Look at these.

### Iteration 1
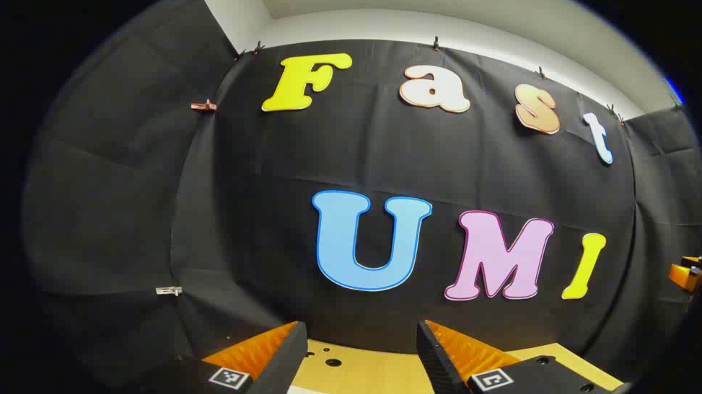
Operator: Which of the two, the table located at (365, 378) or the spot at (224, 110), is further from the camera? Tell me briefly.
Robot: The spot at (224, 110) is farther.
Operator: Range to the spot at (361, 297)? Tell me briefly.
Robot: 63.7 centimetres or so.
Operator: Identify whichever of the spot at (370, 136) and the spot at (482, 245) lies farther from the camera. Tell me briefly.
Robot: the spot at (370, 136)
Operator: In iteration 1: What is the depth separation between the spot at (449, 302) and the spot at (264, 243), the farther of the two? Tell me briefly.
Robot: Roughly 13.4 centimetres.

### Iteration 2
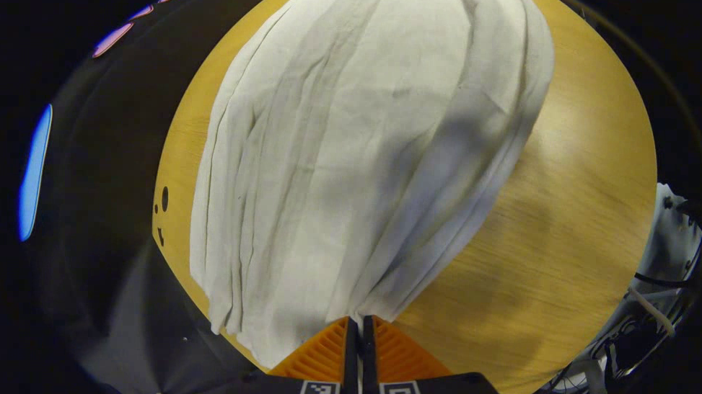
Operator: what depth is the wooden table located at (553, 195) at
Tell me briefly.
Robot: Looks like 10.0 centimetres.

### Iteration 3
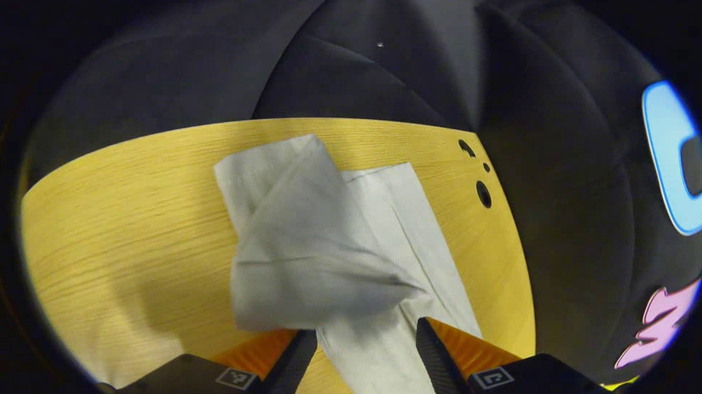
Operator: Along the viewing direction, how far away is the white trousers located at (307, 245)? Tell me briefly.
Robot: About 15.2 centimetres.
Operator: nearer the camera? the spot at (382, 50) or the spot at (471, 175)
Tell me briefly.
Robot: Pretty sure it's the spot at (471, 175).
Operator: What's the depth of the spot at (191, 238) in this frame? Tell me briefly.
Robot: That's 11.1 centimetres.
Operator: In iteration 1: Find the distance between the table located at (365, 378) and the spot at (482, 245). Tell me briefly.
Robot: About 59.1 centimetres, straight-line.
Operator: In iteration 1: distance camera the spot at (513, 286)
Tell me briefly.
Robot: It's 53.4 centimetres away.
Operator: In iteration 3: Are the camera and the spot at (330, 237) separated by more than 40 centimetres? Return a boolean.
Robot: false
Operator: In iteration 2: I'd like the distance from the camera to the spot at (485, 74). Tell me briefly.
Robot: Maybe 10.5 centimetres.
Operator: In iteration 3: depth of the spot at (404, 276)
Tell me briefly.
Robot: 18.5 centimetres, roughly.
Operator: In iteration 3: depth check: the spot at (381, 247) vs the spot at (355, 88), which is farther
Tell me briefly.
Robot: It's the spot at (355, 88).
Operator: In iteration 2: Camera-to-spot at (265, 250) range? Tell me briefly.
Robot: It's about 18.3 centimetres away.
